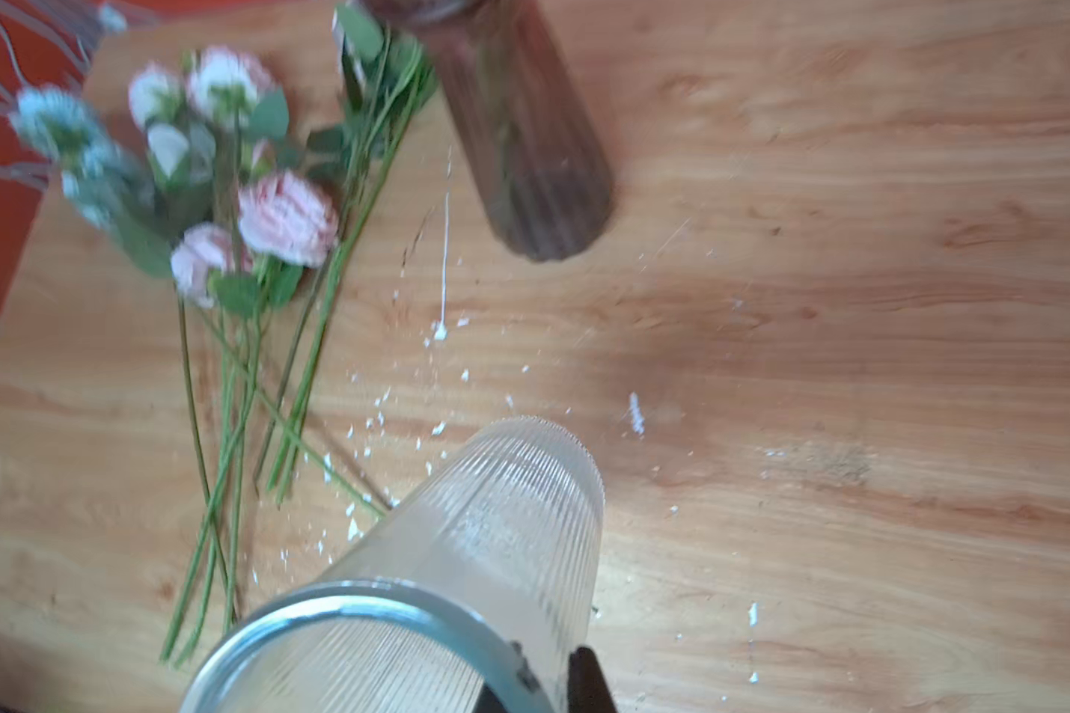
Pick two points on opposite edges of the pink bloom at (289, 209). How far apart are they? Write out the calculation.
Real size ≈ 6.4 cm
Edge pixels: (274, 255), (300, 178)
Size in pixels = √((300 - 274)² + (255 - 178)²) = 81 px
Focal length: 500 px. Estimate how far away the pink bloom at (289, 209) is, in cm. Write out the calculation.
Depth = focal length × real size / size in pixels = 500 × 6.4 / 81 = 39.5 cm
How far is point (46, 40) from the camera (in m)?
0.642
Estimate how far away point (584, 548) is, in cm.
13.1
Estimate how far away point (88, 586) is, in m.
0.453
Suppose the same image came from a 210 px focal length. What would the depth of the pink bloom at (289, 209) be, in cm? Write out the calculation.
Depth = focal length × real size / size in pixels = 210 × 6.4 / 81 = 16.6 cm
